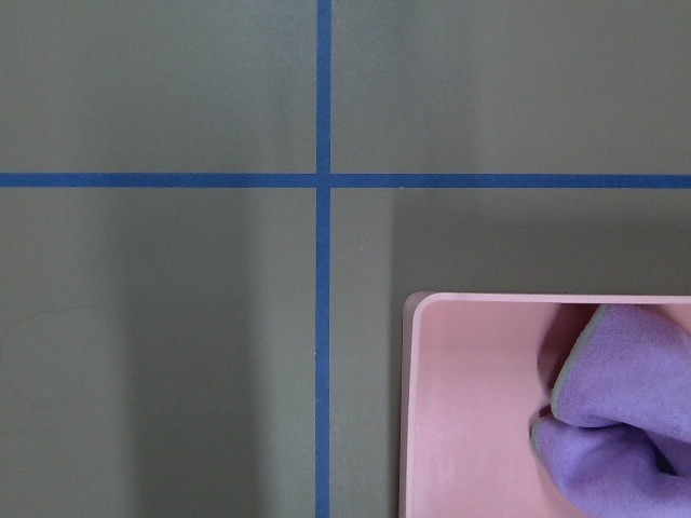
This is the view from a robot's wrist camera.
In this picture, how far from the camera is the point at [377, 189] (centimetres)?
The photo places the point at [377, 189] at a depth of 35.7 cm.
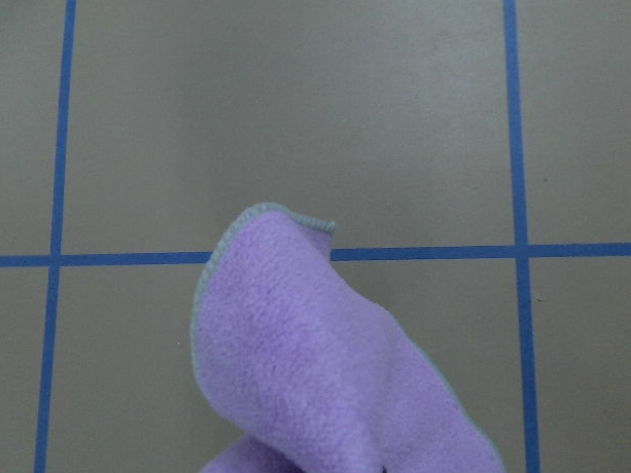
In this picture, how far from the camera is the point at [33, 35] (centimetres)?
The photo places the point at [33, 35] at a depth of 45.5 cm.
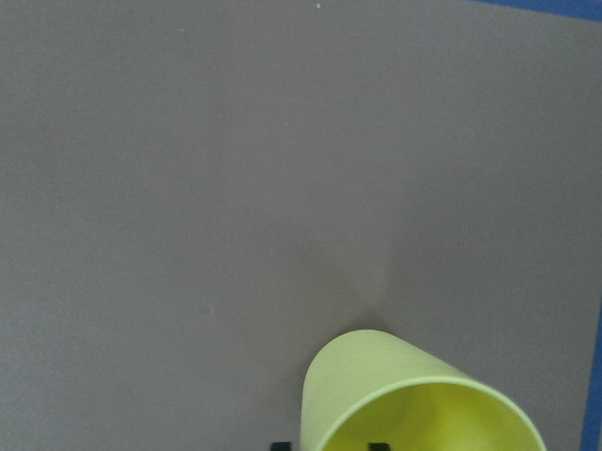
In this picture, how far from the camera is the point at [137, 274] (centimetres)?
The photo places the point at [137, 274] at a depth of 19.7 cm.
